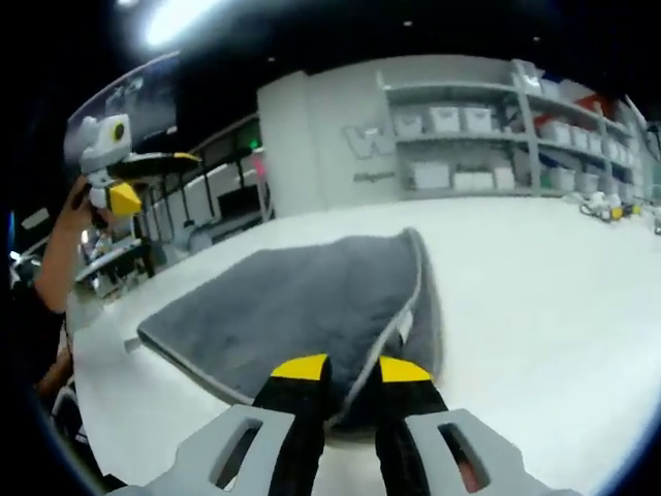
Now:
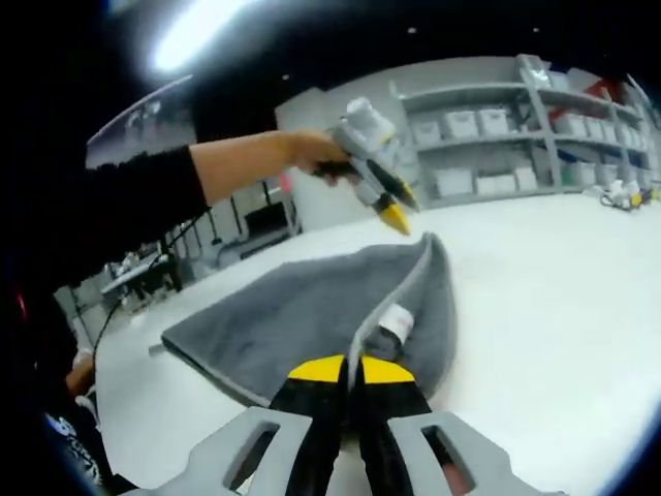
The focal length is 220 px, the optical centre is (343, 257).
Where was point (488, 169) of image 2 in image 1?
[466, 166]
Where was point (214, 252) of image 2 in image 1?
[186, 235]
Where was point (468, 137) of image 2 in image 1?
[450, 133]
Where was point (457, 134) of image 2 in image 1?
[438, 129]
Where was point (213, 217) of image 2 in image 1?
[186, 197]
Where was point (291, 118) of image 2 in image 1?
[273, 100]
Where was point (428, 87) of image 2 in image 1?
[414, 80]
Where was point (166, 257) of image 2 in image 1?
[139, 241]
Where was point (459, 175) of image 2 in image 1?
[436, 168]
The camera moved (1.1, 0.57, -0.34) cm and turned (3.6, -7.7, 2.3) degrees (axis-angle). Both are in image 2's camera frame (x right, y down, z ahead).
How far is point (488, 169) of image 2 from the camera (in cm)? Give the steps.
In image 1: (466, 166)
Lens distortion: too large to triangulate
Estimated depth ≈ 214.6 cm
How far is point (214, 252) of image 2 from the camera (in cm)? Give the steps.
In image 1: (186, 235)
Lens distortion: too large to triangulate
Estimated depth ≈ 220.3 cm
